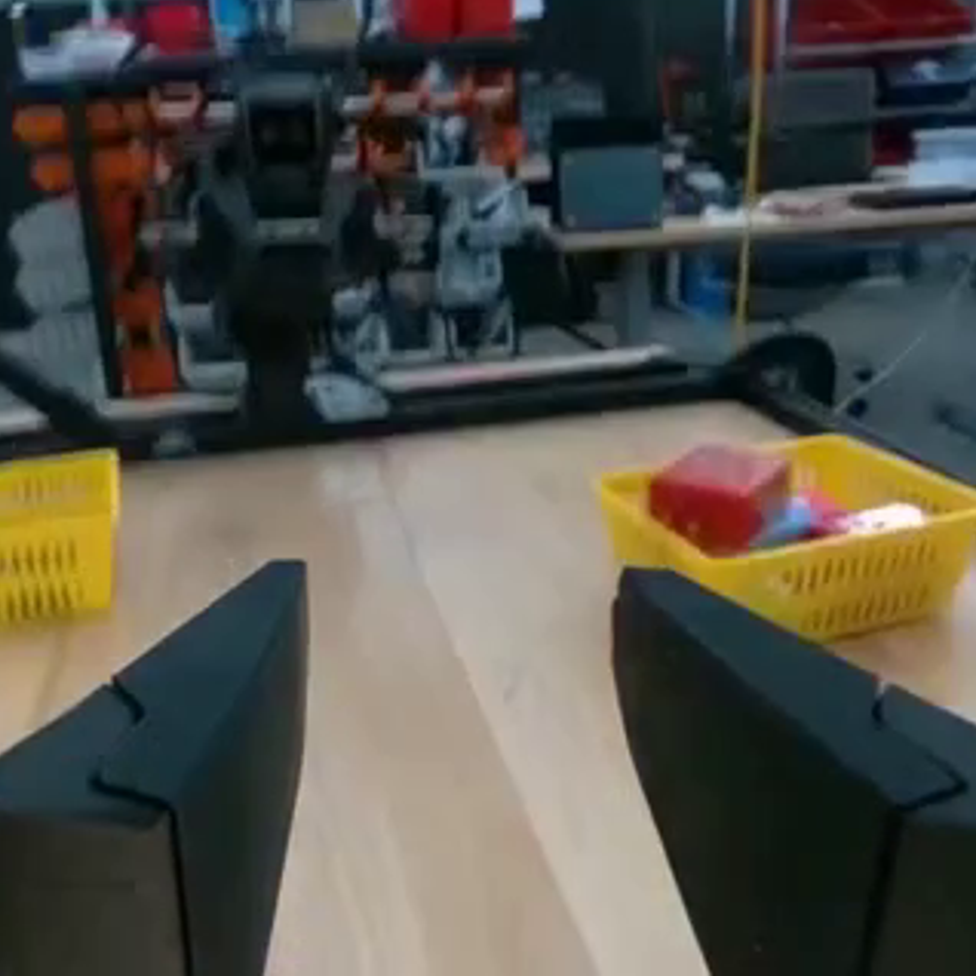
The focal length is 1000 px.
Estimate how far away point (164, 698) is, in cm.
7.1
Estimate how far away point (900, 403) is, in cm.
323.6
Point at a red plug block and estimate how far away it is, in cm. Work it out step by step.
Position in the image: (719, 489)
Opposite edges: (683, 458), (763, 525)
Apparent size = √((763 - 683)² + (525 - 458)²) = 104 px
Actual size ≈ 4.6 cm
Distance from the camera = focal length · actual size / apparent size = 1000 · 4.6 / 104 = 44.2 cm
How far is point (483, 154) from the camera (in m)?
2.328
